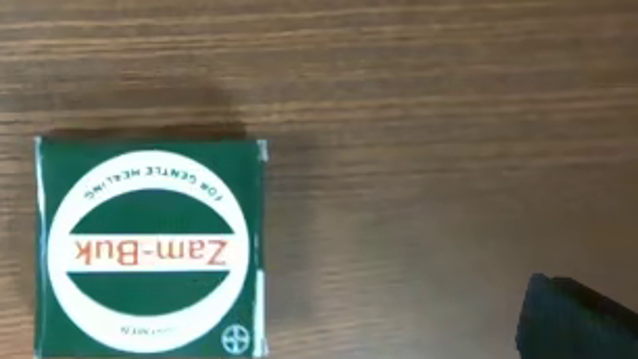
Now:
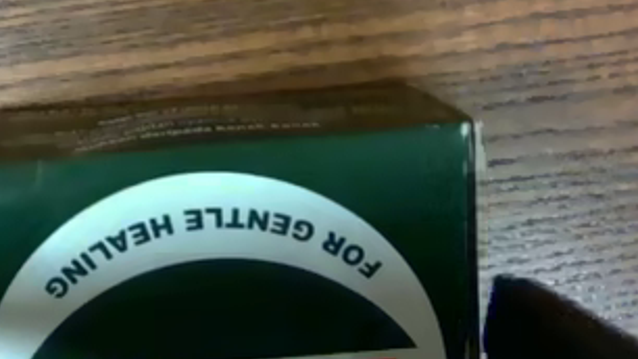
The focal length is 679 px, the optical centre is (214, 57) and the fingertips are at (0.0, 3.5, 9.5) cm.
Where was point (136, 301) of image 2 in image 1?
[120, 204]
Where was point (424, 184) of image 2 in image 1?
[242, 163]
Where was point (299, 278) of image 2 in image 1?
[189, 200]
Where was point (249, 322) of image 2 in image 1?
[166, 218]
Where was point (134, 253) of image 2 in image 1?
[122, 183]
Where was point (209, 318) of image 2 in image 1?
[150, 214]
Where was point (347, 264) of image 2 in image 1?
[209, 195]
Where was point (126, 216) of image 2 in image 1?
[121, 166]
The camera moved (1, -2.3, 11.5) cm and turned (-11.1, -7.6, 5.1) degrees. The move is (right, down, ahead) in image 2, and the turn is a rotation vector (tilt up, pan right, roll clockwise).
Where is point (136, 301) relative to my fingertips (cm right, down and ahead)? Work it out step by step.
In image 1: (120, 204)
Lens distortion: small
Without the rotation = (120, 204) rotated by (11.1, 7.6, -5.1) degrees = (219, 73)
Parallax in y = 73 - 301 = -228 px
Pixels from centre = 73 - 57 = 16 px
Depth = (focal length * move down - pixels from centre * move ahead) / parallax = (679 * (-2.3) - 16 * 11.5) / (-228) = (-1561.7 - 184) / (-228) = -1745.7 / (-228) = 7.7 cm
Right of the camera = (x - centre x) * depth / focal length = (136 - 214) * 7.7 / 679 = -0.9 cm
Down from the camera = (y - centre y) * depth / focal length = (301 - 57) * 7.7 / 679 = 2.8 cm
Offset = (right, down, depth) - fingertips = (-0.9, 2.8, 7.7) - (0.0, 3.5, 9.5) = (-0.9, -0.7, -1.8) cm
If I closed now, would that point be between the fingertips? maybe
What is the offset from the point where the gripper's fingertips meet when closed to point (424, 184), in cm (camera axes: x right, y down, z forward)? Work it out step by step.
In image 1: (242, 163)
Lens distortion: small
Without the rotation = (242, 163) rotated by (11.1, 7.6, -5.1) degrees = (336, 24)
Parallax in y = 24 - 184 = -160 px
Pixels from centre = 24 - 57 = -33 px
Depth = (focal length * move down - pixels from centre * move ahead) / parallax = (679 * (-2.3) - (-33) * 11.5) / (-160) = (-1561.7 - (-379.5)) / (-160) = -1182.2 / (-160) = 7.4 cm
Right of the camera = (x - centre x) * depth / focal length = (424 - 214) * 7.4 / 679 = 2.3 cm
Down from the camera = (y - centre y) * depth / focal length = (184 - 57) * 7.4 / 679 = 1.4 cm
Offset = (right, down, depth) - fingertips = (2.3, 1.4, 7.4) - (0.0, 3.5, 9.5) = (2.3, -2.1, -2.1) cm
If I closed now, would that point be between the fingertips? no
